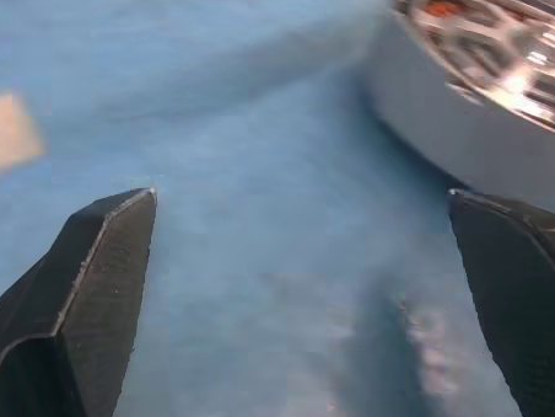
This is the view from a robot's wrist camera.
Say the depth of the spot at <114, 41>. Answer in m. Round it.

Looks like 0.15 meters.

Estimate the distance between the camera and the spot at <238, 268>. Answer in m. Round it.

About 0.11 meters from the camera.

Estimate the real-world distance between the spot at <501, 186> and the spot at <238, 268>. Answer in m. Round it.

approx 0.07 meters

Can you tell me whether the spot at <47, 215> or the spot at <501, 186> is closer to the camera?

the spot at <47, 215>

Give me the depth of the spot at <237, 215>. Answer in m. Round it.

The camera is 0.12 meters from the spot at <237, 215>.

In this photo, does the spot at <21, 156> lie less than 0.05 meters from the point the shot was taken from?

No.

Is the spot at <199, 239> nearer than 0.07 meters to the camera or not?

No.

